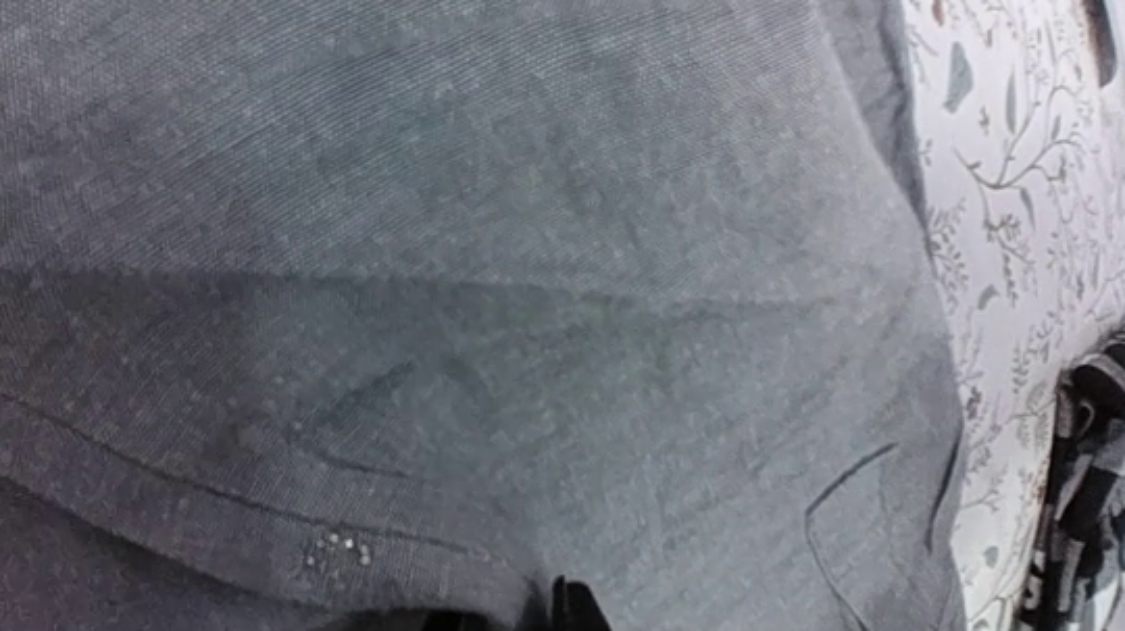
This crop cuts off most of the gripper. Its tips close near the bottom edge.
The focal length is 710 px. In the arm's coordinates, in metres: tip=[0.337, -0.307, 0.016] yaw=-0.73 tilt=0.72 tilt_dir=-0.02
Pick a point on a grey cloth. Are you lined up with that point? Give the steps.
Grey cloth: pixel (388, 194)
Spot straight below the gripper: (508, 602)
Offset right in the image ≈ -0.021 m
Offset up in the image ≈ 0.058 m
Image right, in the arm's axes = (cos(yaw), sin(yaw)) = (cos(-0.73), sin(-0.73)) = (0.745, -0.667)
Image up, in the arm's axes = (-sin(yaw), cos(yaw)) = (0.667, 0.745)
Move = offset right × image right + offset up × image up = -0.021 × (0.745, -0.667) + 0.058 × (0.667, 0.745) = (0.023, 0.057) m
New position = tip + move = (0.337, -0.307) + (0.023, 0.057) = (0.360, -0.250) m
Distance to move = √(0.023² + 0.057²) = 0.061 m
Lined up (within 0.02 m)? 0.061 ≥ 0.02, so no
